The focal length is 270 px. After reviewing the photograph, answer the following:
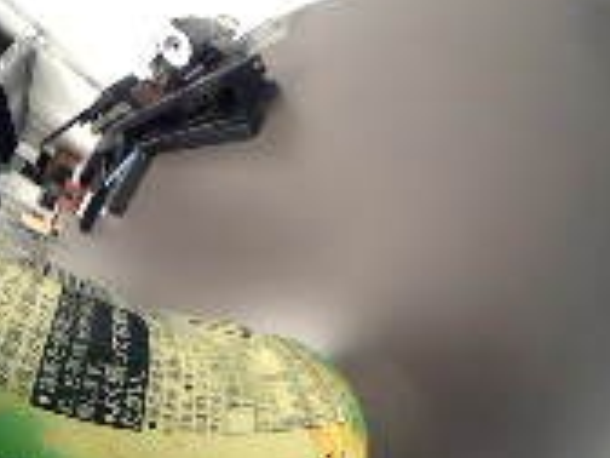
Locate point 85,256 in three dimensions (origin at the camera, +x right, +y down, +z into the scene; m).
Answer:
(-0.308, 0.046, 0.317)

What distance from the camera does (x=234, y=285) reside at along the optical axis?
0.155 metres

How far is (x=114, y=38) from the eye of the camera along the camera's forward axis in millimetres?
418

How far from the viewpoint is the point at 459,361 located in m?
0.087

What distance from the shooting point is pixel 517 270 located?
0.089 meters

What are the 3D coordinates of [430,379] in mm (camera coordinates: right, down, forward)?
(46, 55, 89)

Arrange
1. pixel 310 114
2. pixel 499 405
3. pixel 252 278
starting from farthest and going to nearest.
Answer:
pixel 310 114 → pixel 252 278 → pixel 499 405

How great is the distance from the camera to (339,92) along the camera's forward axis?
0.180m

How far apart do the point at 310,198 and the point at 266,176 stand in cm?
4.4

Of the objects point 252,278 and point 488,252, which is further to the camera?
point 252,278

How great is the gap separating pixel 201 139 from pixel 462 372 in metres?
0.256

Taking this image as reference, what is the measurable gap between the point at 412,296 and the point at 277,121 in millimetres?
160

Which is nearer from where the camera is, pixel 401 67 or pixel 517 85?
pixel 517 85

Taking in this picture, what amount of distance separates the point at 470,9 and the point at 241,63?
18.9cm

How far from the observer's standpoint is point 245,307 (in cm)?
14.4

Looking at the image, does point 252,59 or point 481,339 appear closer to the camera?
point 481,339

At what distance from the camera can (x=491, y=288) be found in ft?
0.300

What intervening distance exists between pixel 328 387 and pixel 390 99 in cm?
15.6

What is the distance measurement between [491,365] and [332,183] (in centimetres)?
11.4

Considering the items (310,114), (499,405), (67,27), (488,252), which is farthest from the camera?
(67,27)

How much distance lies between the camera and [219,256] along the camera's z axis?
0.564ft

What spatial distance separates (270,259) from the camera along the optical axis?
0.150 metres

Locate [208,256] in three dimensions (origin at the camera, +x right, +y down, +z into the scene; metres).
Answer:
(-0.064, 0.019, 0.178)
